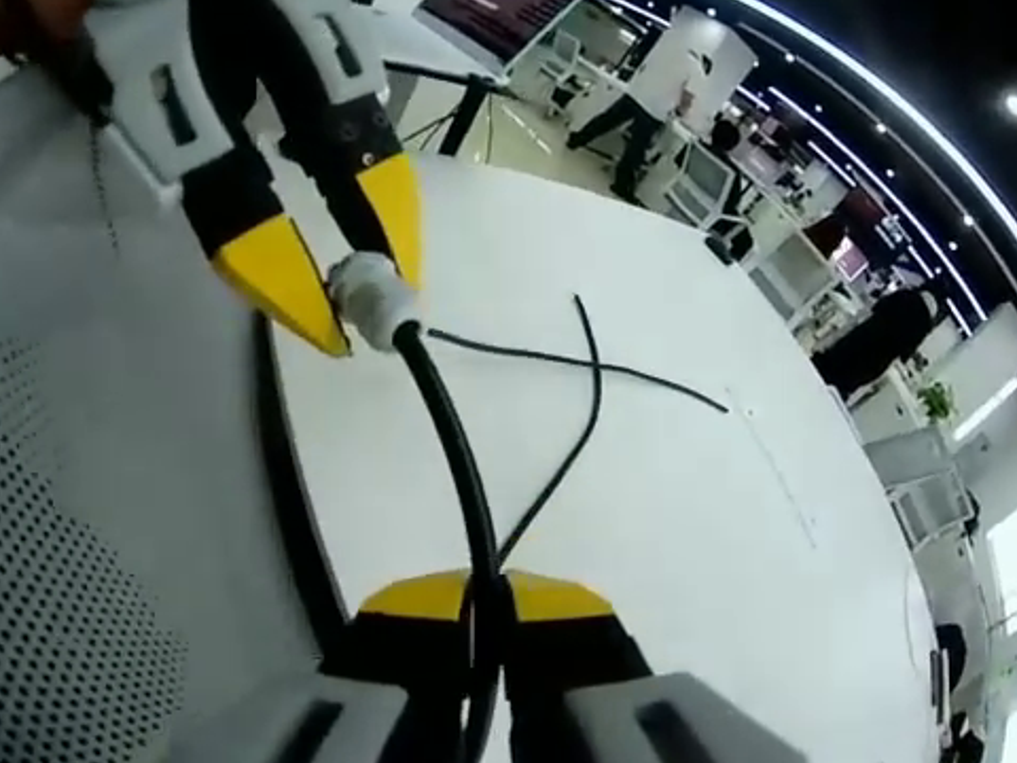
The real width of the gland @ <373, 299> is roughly 21 mm.
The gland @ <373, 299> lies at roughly 119 mm from the camera.
